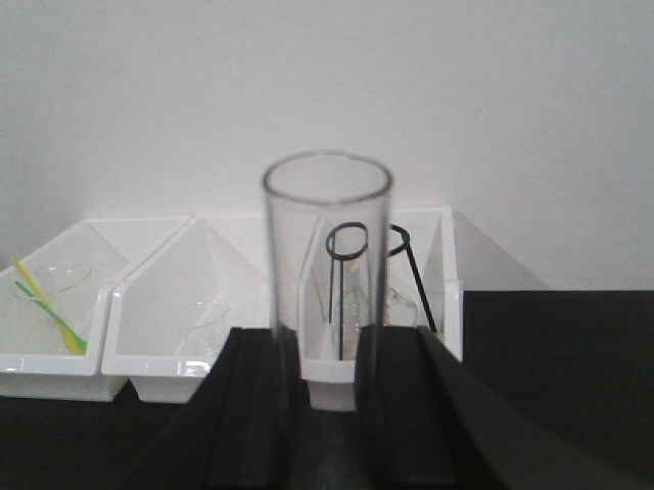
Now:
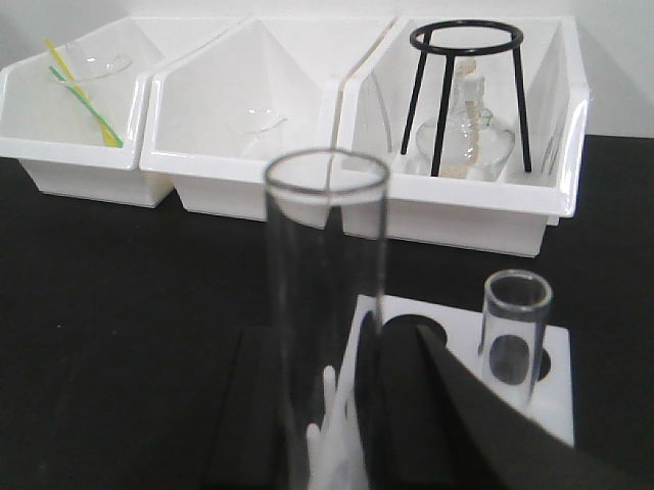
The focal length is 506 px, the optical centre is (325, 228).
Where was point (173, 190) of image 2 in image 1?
[129, 383]
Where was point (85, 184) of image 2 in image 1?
[47, 386]
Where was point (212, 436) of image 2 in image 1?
on the gripper
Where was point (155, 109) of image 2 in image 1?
[115, 319]
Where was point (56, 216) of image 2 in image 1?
[19, 421]
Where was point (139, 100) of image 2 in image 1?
[101, 311]
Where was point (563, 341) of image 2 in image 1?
out of view
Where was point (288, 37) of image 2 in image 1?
[228, 231]
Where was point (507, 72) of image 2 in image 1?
[404, 260]
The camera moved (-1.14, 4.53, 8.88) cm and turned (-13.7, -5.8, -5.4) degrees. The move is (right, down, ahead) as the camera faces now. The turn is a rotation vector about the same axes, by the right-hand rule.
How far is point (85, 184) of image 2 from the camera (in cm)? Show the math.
In image 1: (47, 386)
Lens distortion: small
With the camera's turn undone = (47, 386) rotated by (13.7, 5.8, 5.4) degrees = (112, 234)
Disparity in y = 234 - 184 = 50 px
Pixels from centre = 234 - 228 = 6 px
Depth = (focal length × move down - pixels from centre × move ahead) / disparity = (506 × 4.53 - 6 × 8.88) / 50 = (2292.18 - 53.28) / 50 = 2238.9 / 50 = 44.8 cm
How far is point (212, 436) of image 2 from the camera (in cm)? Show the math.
In image 1: it moves with the camera, so can't triangulate
Depth ≈ 7.4 cm
